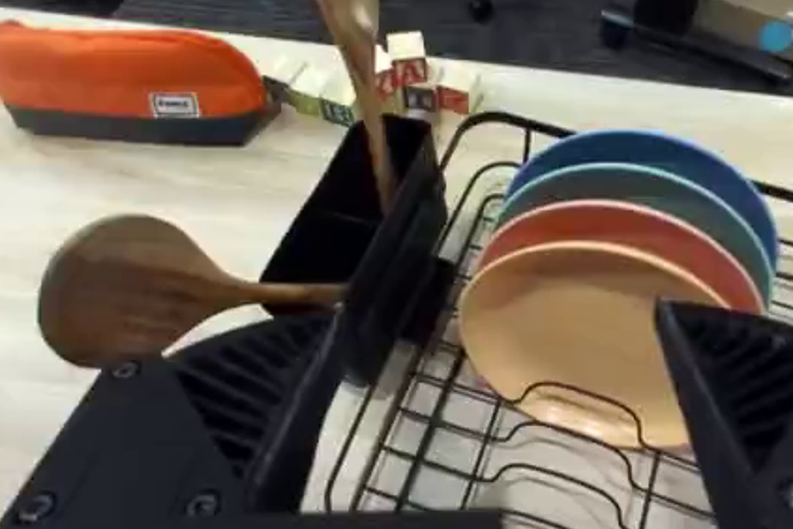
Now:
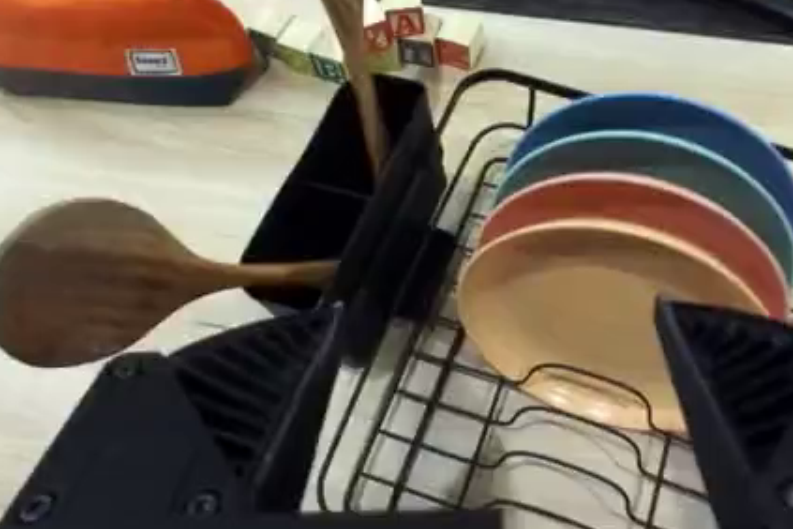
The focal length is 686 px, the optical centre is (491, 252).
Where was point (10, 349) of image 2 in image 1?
[60, 350]
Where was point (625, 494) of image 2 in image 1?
[617, 505]
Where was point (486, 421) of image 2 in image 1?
[485, 437]
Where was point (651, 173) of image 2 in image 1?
[637, 201]
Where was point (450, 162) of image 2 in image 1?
[452, 196]
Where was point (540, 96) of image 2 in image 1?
[535, 136]
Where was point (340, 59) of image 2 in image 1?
[350, 103]
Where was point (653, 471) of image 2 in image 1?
[643, 485]
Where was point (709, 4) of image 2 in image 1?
[694, 61]
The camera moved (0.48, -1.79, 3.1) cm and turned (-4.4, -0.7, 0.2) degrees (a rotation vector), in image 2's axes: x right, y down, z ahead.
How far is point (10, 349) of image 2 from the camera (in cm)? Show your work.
Match in image 1: (60, 350)
Lens distortion: small
With the camera's turn undone = (60, 350) rotated by (4.4, 0.7, -0.2) degrees = (75, 298)
Disparity in x = 75 - 10 = 65 px
Pixels from centre = 75 - 491 = -416 px
Depth = (focal length * move right - pixels from centre * move ahead) / disparity = (686 * 0.48 - (-416) * 3.1) / 65 = (329.28 - (-1289.6)) / 65 = 1618.88 / 65 = 24.9 cm
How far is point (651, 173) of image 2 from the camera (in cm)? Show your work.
Match in image 1: (637, 201)
Lens distortion: small
With the camera's turn undone = (637, 201) rotated by (4.4, 0.7, -0.2) degrees = (647, 147)
Disparity in y = 147 - 173 = -26 px
Pixels from centre = 147 - 252 = -105 px
Depth = (focal length * move down - pixels from centre * move ahead) / disparity = (686 * (-1.79) - (-105) * 3.1) / (-26) = (-1227.94 - (-325.5)) / (-26) = -902.44 / (-26) = 34.7 cm
